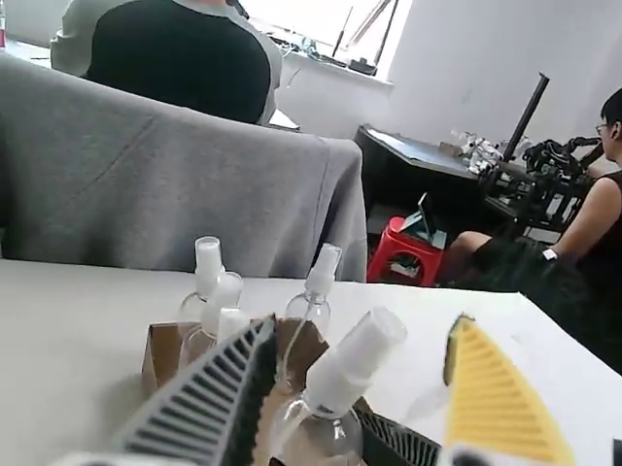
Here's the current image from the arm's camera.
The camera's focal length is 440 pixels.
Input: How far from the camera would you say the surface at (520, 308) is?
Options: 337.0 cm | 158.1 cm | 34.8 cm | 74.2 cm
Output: 74.2 cm
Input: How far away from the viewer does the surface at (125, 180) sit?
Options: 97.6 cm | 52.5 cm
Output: 52.5 cm
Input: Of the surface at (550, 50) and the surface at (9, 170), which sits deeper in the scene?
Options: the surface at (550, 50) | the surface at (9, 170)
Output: the surface at (550, 50)
